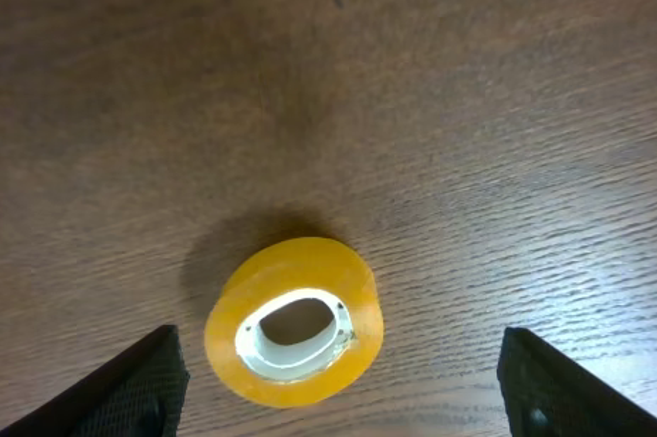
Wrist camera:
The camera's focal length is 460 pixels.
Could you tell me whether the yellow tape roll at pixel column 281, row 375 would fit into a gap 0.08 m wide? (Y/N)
Y
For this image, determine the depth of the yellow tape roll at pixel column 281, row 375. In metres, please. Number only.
0.151
